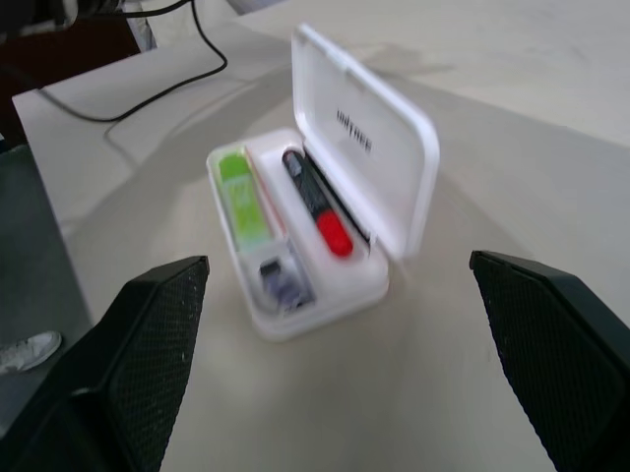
[request] Which would use up less space in a suitcase: the green highlighter located at (248, 221) or the case located at (370, 143)?
[reply] The green highlighter
[request] For the sentence 'the case located at (370, 143) is ___ than the green highlighter located at (248, 221)', which word would give a correct statement, bigger or smaller?
[reply] Bigger
